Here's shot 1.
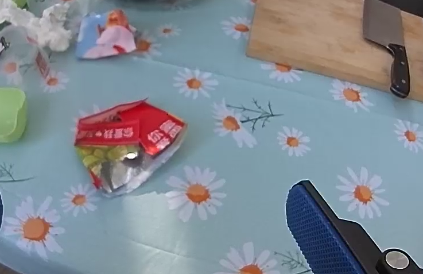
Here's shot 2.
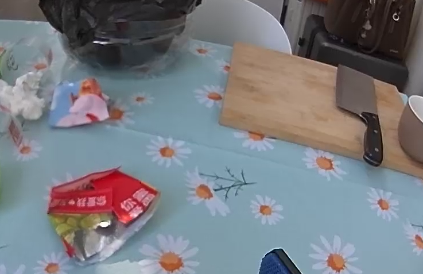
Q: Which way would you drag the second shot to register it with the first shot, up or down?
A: up
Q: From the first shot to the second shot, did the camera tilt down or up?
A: up
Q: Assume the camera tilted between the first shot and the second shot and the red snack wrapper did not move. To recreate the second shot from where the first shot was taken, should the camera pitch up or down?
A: up
